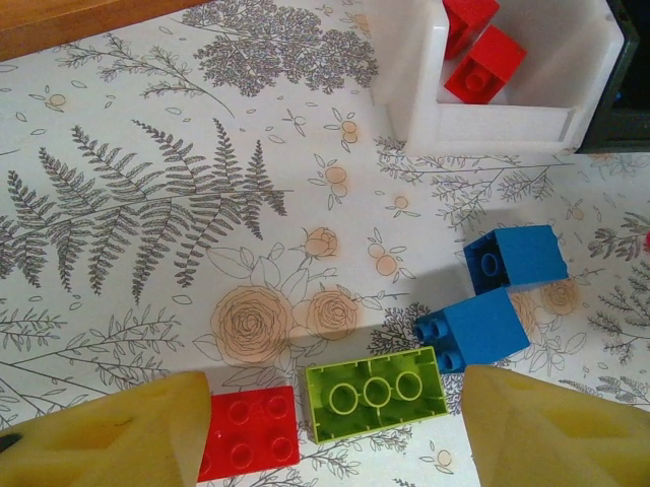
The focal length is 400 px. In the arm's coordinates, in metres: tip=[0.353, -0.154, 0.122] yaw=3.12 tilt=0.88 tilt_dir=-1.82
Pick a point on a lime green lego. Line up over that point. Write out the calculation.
Lime green lego: at (387, 391)
Spot straight below the gripper: (285, 398)
Offset right in the image ≈ 0.047 m
Offset up in the image ≈ 0.003 m
Image right, in the arm's axes = (cos(yaw), sin(yaw)) = (cos(3.12), sin(3.12)) = (-1.000, 0.022)
Image up, in the arm's axes = (-sin(yaw), cos(yaw)) = (-0.022, -1.000)
Move = offset right × image right + offset up × image up = 0.047 × (-1.000, 0.022) + 0.003 × (-0.022, -1.000) = (-0.047, -0.002) m
Goal = tip + move = (0.353, -0.154) + (-0.047, -0.002) = (0.306, -0.156) m
Length of the move = √((-0.047)² + (-0.002)²) = 0.047 m
Lined up to begin with (within 0.02 m)? 0.047 ≥ 0.02, so no
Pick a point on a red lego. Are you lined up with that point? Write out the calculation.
Red lego: at (254, 426)
Spot straight below the gripper: (285, 398)
Offset right in the image ≈ -0.012 m
Offset up in the image ≈ -0.010 m
Image right, in the arm's axes = (cos(yaw), sin(yaw)) = (cos(3.12), sin(3.12)) = (-1.000, 0.022)
Image up, in the arm's axes = (-sin(yaw), cos(yaw)) = (-0.022, -1.000)
Move = offset right × image right + offset up × image up = -0.012 × (-1.000, 0.022) + (-0.010) × (-0.022, -1.000) = (0.012, 0.010) m
Goal = tip + move = (0.353, -0.154) + (0.012, 0.010) = (0.365, -0.144) m
Length of the move = √(0.012² + 0.010²) = 0.016 m
Lined up (within 0.02 m)? 0.016 < 0.02, so yes
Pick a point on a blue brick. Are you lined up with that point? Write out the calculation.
Blue brick: at (479, 330)
Spot straight below the gripper: (285, 398)
Offset right in the image ≈ 0.091 m
Offset up in the image ≈ 0.030 m
Image right, in the arm's axes = (cos(yaw), sin(yaw)) = (cos(3.12), sin(3.12)) = (-1.000, 0.022)
Image up, in the arm's axes = (-sin(yaw), cos(yaw)) = (-0.022, -1.000)
Move = offset right × image right + offset up × image up = 0.091 × (-1.000, 0.022) + 0.030 × (-0.022, -1.000) = (-0.092, -0.028) m
Goal = tip + move = (0.353, -0.154) + (-0.092, -0.028) = (0.261, -0.182) m
Length of the move = √((-0.092)² + (-0.028)²) = 0.096 m
Lined up (within 0.02 m)? 0.096 ≥ 0.02, so no
